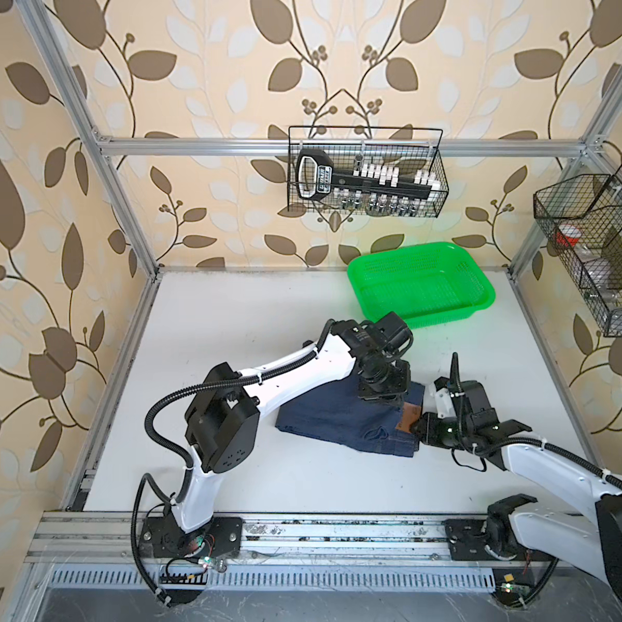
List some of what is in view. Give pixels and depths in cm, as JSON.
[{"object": "red capped clear bottle", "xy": [568, 235], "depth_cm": 82.4}, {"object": "aluminium base rail", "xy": [80, 552], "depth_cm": 74.1}, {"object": "black handheld tool in basket", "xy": [316, 178], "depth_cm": 86.7}]
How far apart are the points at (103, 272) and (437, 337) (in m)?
0.91
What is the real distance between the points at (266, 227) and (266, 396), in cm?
73.5
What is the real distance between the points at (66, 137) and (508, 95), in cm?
100.2
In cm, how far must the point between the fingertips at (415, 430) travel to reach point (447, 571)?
27.3
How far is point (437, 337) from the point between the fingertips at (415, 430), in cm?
28.8
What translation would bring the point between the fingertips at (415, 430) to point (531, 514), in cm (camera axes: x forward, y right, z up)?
-27.6, 11.1, -4.8
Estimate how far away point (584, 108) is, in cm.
87.8
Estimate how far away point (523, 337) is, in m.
1.08
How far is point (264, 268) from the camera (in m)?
1.25
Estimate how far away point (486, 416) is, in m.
0.70
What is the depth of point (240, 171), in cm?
100.1
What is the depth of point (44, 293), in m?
0.78
